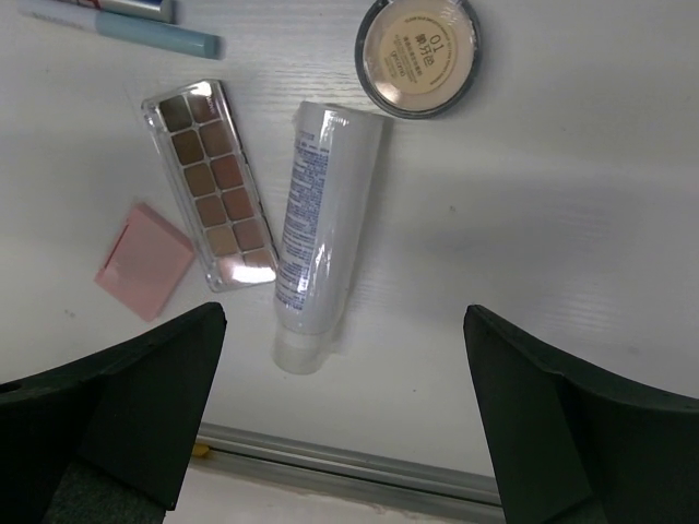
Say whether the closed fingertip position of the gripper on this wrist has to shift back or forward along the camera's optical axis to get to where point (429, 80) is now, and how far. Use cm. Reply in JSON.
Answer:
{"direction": "forward", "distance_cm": 6.0}

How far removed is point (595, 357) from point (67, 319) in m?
0.387

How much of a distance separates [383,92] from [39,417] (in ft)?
0.638

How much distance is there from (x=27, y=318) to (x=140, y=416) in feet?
1.104

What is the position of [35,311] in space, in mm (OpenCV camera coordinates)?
(-262, 43, 343)

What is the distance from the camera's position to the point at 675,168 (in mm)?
221

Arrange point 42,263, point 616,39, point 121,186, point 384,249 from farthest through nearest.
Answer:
point 42,263
point 121,186
point 384,249
point 616,39

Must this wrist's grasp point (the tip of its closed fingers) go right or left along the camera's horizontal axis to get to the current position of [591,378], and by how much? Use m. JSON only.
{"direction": "right", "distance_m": 0.051}

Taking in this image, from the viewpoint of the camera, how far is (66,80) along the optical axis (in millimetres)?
272

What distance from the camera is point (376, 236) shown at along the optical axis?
265 millimetres

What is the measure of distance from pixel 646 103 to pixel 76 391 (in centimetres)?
26.1

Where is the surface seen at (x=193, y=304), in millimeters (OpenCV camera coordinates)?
(-119, 33, 308)

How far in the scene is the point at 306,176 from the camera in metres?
0.220

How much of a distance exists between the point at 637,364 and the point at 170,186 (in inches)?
12.42

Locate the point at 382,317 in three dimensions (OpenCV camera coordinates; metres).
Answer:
(0.015, 0.038, 0.282)

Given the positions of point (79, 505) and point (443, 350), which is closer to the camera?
point (79, 505)

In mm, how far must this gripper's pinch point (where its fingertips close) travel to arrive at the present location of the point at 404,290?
129

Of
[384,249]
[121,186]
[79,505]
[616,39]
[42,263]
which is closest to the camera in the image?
[79,505]

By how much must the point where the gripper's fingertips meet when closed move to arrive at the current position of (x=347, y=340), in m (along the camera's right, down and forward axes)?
(-0.002, 0.036, 0.144)

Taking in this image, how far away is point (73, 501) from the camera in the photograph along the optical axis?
0.247ft

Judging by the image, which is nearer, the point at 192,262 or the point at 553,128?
the point at 553,128

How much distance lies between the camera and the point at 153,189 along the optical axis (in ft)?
0.936

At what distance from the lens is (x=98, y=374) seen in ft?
0.276

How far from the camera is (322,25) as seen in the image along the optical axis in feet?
0.762

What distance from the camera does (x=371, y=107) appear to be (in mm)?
242

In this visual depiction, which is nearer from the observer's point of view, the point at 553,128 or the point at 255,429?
the point at 553,128

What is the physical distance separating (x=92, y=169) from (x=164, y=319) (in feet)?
0.380
